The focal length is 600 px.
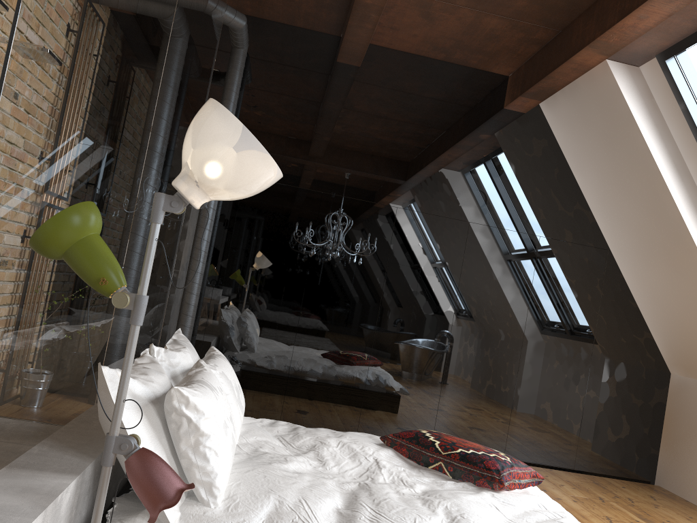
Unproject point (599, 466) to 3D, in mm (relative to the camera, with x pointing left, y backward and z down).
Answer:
(-2241, -5393, 1833)

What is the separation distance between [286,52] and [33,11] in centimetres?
395

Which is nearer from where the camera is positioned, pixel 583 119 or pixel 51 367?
pixel 51 367

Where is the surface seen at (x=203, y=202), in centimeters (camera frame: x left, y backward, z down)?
(36, -150, -15)

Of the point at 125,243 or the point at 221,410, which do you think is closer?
the point at 221,410

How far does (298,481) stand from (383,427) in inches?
115

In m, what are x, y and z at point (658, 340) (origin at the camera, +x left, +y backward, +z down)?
(-2.80, -5.45, 0.72)

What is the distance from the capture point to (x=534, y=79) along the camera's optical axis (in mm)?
4788

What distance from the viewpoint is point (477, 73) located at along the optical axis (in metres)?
5.37

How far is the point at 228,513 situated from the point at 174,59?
6.92 ft

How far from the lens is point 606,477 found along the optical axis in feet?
17.7

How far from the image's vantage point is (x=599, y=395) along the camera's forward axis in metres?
5.42

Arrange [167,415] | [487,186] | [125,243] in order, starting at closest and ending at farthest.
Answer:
[167,415]
[125,243]
[487,186]

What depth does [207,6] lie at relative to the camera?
11.6 ft

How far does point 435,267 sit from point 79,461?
148 inches

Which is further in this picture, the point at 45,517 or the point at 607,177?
the point at 607,177

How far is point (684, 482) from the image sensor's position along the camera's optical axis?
16.7 ft

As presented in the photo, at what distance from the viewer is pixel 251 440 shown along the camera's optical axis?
9.39 ft

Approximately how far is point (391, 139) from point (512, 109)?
114 cm

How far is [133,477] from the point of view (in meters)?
1.42

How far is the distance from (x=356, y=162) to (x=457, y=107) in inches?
40.7

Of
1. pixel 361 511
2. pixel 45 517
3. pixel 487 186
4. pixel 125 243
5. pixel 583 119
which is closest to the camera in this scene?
pixel 45 517

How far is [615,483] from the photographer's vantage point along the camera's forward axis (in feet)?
16.9
